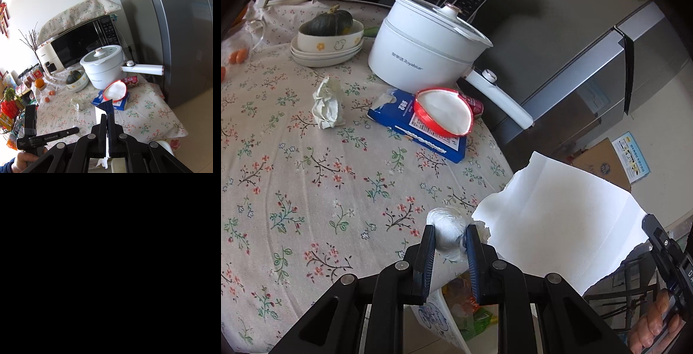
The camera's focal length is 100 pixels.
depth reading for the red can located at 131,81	44.7 centimetres
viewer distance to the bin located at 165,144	26.6 centimetres
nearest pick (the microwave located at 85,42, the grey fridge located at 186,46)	The grey fridge
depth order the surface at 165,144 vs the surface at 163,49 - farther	The surface at 163,49
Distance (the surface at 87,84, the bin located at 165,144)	53.8 centimetres
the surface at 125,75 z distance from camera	51.4 centimetres
